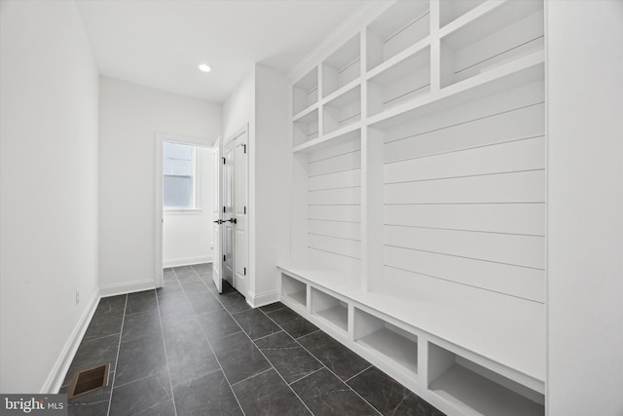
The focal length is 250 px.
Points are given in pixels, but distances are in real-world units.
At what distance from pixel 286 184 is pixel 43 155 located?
2.06 meters

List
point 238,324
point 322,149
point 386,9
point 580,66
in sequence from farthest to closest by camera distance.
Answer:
point 322,149
point 238,324
point 386,9
point 580,66

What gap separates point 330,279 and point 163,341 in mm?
1584

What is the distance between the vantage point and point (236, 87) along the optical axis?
3469mm

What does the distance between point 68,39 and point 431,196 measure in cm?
310

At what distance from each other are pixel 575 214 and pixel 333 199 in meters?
2.01

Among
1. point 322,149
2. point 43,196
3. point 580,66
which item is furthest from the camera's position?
point 322,149

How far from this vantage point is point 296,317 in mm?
2611

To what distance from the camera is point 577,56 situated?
89cm

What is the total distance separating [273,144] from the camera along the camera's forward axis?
2977 millimetres

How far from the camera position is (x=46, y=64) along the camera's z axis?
156cm

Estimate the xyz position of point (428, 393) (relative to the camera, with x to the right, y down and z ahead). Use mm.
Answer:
(698, 1100, 1468)

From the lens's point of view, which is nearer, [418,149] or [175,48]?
[418,149]

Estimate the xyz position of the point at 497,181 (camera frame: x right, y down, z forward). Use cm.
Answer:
(116, -16, 153)

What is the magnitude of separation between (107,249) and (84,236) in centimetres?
99

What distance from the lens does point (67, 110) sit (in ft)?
6.40

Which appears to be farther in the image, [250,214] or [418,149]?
[250,214]

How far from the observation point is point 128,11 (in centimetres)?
214

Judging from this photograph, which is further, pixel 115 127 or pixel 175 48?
pixel 115 127

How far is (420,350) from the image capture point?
4.93 feet

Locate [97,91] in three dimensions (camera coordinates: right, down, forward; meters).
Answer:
(-2.76, -1.51, 3.19)

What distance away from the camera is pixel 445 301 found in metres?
1.76

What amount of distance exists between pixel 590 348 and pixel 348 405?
118 cm
